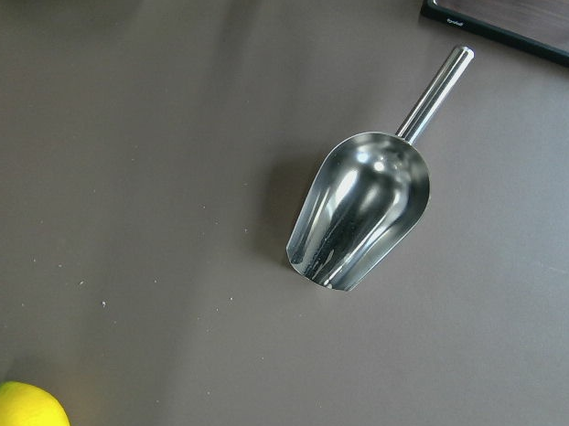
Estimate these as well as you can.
(1) I'd like the distance from the camera to pixel 303,270. (Unit: inches)
Solution: Roughly 15.1 inches
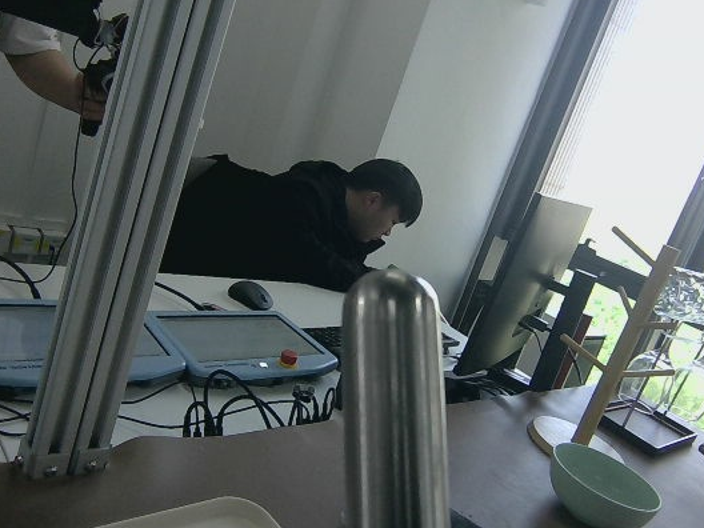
(2) I'd like the distance from the camera to pixel 404,143. (Unit: inches)
Solution: Roughly 95.4 inches
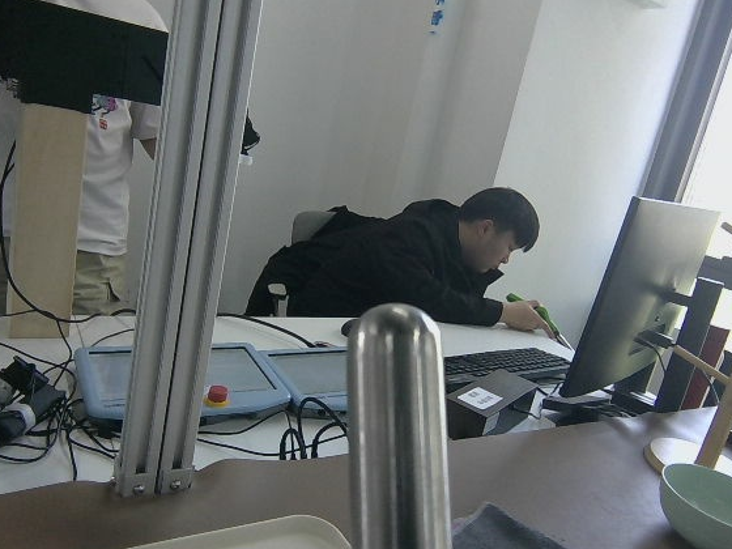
(3) I'd like the distance from the camera to pixel 714,337. (Unit: inches)
Solution: Roughly 47.7 inches
